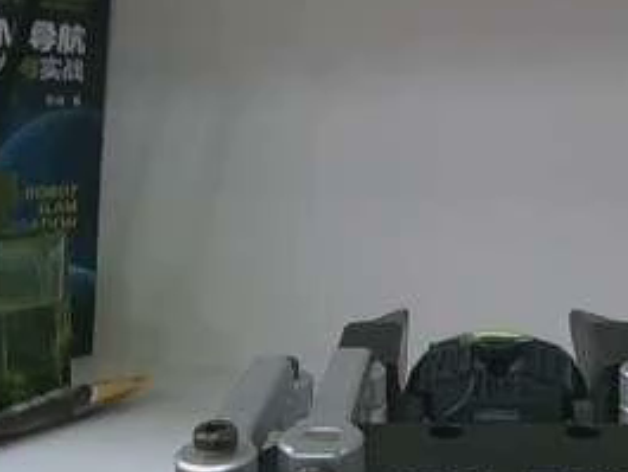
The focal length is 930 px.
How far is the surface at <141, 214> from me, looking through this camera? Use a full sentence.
The surface at <141, 214> lies at roughly 57.9 centimetres from the camera.

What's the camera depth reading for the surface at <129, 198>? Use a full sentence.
The surface at <129, 198> lies at roughly 58.3 centimetres from the camera.

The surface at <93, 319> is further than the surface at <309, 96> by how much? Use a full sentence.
The extra depth of the surface at <93, 319> over the surface at <309, 96> is 10.8 centimetres.

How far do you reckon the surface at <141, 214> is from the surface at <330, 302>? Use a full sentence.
The direct distance between the surface at <141, 214> and the surface at <330, 302> works out to 14.4 centimetres.

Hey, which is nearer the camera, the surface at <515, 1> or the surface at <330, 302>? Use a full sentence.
Of the surface at <515, 1> and the surface at <330, 302>, nearest the camera position is the surface at <515, 1>.

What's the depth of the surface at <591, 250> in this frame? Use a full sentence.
The estimated depth of the surface at <591, 250> from the camera is 41.7 centimetres.

